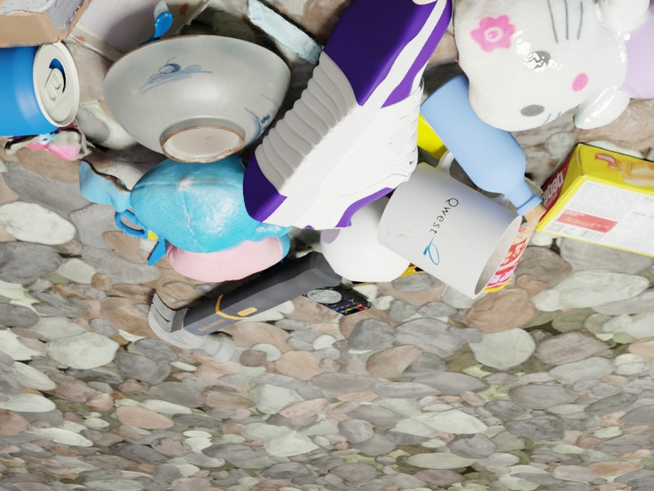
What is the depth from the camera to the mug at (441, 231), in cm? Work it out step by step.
Edges: (392, 195), (502, 261)
Real size across the view ~ 11.2 cm
Size in pixels = sqrt((502 - 392)**2 + (261 - 195)**2) = 128 px
Focal length ~ 810 px
Distance from the camera = focal length * real size / size in pixels = 810 * 11.2 / 128 = 70.9 cm
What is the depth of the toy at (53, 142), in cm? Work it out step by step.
Edges: (6, 153), (85, 135)
Real size across the view ~ 7.2 cm
Size in pixels = sqrt((85 - 6)**2 + (153 - 135)**2) = 81 px
Distance from the camera = focal length * real size / size in pixels = 810 * 7.2 / 81 = 72.0 cm
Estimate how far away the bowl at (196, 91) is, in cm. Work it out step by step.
Edges: (102, 93), (287, 93)
Real size across the view ~ 14.9 cm
Size in pixels = 287 - 102 = 185 px
Distance from the camera = focal length * real size / size in pixels = 810 * 14.9 / 185 = 65.2 cm
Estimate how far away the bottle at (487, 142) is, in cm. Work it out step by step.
Edges: (436, 89), (533, 210)
Real size across the view ~ 12.6 cm
Size in pixels = sqrt((533 - 436)**2 + (210 - 89)**2) = 155 px
Distance from the camera = focal length * real size / size in pixels = 810 * 12.6 / 155 = 65.8 cm
